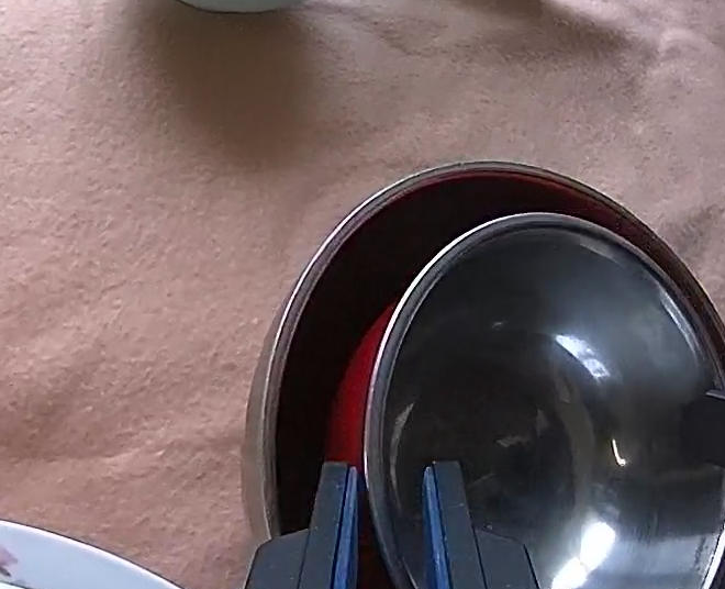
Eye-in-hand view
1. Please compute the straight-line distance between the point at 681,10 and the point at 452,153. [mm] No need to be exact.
232 mm.
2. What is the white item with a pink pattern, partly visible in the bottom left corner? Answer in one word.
Plate
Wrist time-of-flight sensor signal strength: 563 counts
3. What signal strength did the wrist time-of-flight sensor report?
The sensor reported a signal strength of 563 counts.
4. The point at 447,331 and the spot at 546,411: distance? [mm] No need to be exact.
41 mm.
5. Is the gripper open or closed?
It is open.
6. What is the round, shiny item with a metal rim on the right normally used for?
It is normally used for holding or covering food.
